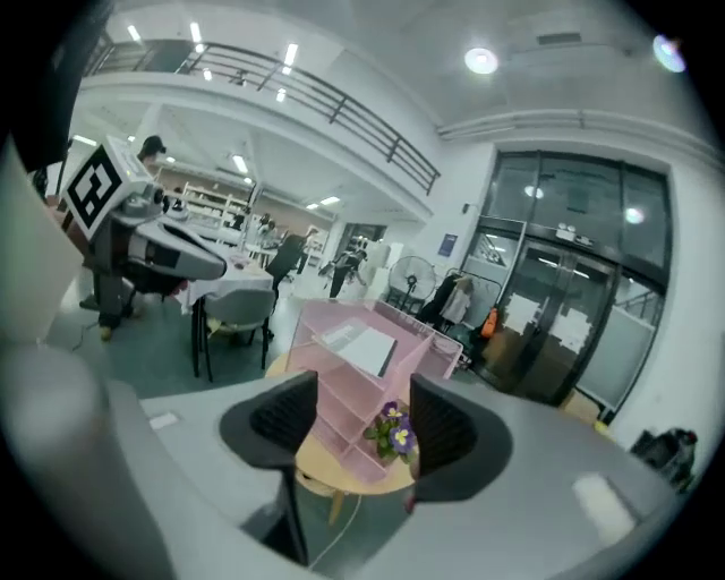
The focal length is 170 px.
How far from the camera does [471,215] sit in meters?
2.806

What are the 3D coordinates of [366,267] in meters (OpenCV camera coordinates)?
(0.073, -0.568, 4.494)

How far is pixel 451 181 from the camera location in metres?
3.231

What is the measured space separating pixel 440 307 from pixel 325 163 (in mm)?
3199

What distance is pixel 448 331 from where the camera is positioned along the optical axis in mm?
3112

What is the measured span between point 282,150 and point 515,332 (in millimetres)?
4922

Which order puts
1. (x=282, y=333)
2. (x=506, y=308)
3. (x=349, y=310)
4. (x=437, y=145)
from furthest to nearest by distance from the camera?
(x=437, y=145)
(x=506, y=308)
(x=282, y=333)
(x=349, y=310)

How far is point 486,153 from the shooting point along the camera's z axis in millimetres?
2569

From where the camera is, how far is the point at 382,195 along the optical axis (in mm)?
3168

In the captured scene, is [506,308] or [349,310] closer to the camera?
[349,310]

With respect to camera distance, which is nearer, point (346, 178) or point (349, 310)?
point (349, 310)

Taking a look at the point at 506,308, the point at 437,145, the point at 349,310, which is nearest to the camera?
the point at 349,310

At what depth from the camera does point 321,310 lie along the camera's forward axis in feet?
1.265

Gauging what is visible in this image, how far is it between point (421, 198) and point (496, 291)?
2.371m

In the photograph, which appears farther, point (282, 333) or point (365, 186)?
point (365, 186)

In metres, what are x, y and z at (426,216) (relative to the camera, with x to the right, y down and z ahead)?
(1.422, -1.641, 3.566)

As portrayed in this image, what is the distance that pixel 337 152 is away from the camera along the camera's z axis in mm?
2257

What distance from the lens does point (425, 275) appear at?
2770 millimetres

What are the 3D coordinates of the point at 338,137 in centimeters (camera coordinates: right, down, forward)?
(-39.8, -236.4, 212.3)

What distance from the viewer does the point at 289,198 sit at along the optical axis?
5.591m

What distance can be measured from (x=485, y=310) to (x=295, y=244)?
303.5 centimetres

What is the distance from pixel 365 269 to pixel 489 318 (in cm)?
312.0

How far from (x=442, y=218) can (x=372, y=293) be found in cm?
231.9
